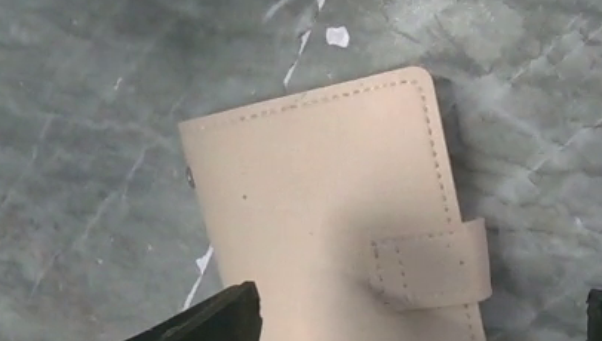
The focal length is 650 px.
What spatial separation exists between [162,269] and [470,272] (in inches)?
4.22

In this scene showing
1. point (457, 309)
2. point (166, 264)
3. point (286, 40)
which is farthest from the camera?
point (166, 264)

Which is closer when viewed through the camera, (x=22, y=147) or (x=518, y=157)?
(x=518, y=157)

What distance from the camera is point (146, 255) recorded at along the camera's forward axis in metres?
0.226

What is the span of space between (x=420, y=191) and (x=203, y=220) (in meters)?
0.069

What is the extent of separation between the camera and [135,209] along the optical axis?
22.5 centimetres

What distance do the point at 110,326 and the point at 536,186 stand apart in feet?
0.499

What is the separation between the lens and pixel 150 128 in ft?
0.716

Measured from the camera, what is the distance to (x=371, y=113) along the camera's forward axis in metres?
0.172

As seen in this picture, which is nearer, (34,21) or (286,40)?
(286,40)

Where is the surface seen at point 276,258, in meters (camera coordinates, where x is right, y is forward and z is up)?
(-0.006, 0.188, -0.025)

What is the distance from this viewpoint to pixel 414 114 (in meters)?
0.167

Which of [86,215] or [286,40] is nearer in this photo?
[286,40]

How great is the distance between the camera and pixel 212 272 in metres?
0.217

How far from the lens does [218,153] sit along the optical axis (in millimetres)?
191

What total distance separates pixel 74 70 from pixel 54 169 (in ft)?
0.111

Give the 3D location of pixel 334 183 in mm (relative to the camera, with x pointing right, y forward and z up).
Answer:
(10, 178, -4)

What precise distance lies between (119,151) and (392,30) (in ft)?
0.319

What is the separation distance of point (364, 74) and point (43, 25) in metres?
0.105

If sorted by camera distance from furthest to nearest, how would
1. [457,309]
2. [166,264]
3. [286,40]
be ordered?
1. [166,264]
2. [286,40]
3. [457,309]

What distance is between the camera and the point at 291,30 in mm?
196

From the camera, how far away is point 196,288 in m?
0.221

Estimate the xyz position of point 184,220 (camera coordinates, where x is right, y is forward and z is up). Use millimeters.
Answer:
(-36, 219, -16)
